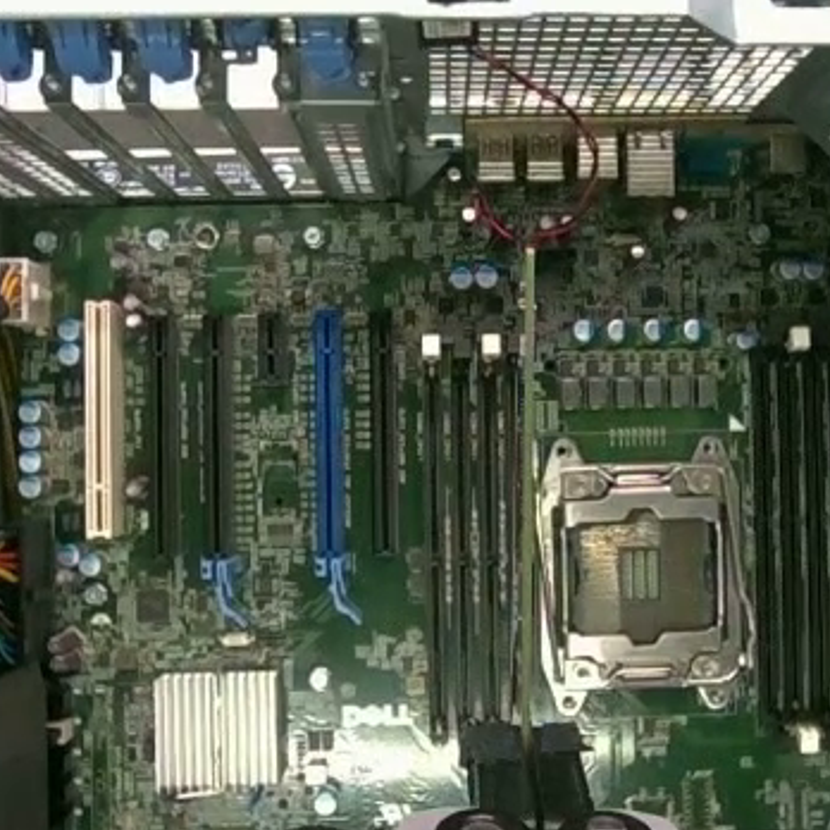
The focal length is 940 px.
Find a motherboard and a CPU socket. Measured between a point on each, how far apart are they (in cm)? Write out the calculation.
Motherboard: pixel (280, 451), depth ≈ 35.1 cm
CPU socket: pixel (647, 606), depth ≈ 35.2 cm
Difference in the image plane ≈ 14.9 cm
Depth difference = 35.2 - 35.1 = 0.1 cm
Straight-line distance = √(difference in the image plane² + depth difference²) = √(14.9² + 0.1²) = 14.9 cm
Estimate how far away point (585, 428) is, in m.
0.356
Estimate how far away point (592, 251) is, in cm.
35.9
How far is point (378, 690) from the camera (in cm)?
34.9
